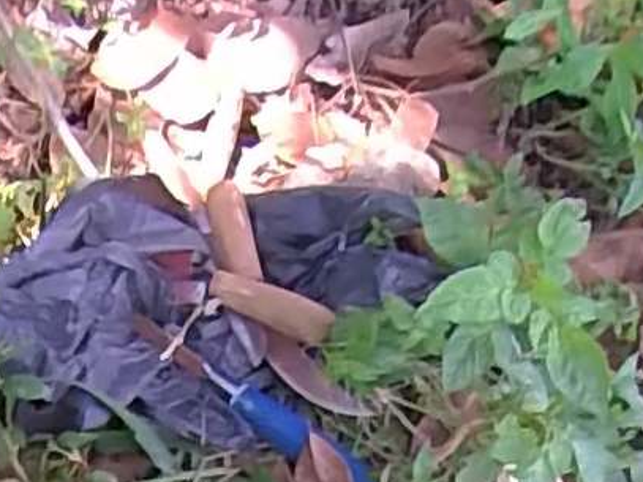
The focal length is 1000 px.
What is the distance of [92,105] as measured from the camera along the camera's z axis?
77.5 cm

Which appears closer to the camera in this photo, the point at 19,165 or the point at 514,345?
the point at 514,345

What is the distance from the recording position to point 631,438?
0.561 m

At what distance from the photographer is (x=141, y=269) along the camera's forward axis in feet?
2.013

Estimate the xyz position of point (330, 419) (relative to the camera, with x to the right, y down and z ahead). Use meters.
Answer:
(0.006, 0.113, 0.637)

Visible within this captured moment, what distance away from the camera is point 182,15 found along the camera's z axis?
860mm

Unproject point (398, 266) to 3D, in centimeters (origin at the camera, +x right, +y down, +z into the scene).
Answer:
(5.0, 1.6, 65.5)

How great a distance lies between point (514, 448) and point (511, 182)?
0.916 ft

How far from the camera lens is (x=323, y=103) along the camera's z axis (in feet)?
2.672

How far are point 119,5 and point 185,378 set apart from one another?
1.156 feet

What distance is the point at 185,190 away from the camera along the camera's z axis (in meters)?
0.753

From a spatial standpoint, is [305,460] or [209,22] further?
[209,22]

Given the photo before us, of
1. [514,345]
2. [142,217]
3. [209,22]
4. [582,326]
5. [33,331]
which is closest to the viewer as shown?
[582,326]

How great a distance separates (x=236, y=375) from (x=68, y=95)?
282mm

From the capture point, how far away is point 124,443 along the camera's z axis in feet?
1.958

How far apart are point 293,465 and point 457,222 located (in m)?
0.214

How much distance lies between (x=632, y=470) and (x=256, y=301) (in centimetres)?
24.6

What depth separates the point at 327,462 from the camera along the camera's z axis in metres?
0.600

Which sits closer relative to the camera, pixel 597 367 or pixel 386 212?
pixel 597 367

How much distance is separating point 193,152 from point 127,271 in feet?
0.620

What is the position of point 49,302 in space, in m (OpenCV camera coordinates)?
(-0.156, 0.035, 0.568)

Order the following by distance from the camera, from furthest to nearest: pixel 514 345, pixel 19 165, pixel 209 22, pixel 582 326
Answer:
pixel 209 22 → pixel 19 165 → pixel 514 345 → pixel 582 326

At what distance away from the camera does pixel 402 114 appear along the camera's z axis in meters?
0.778
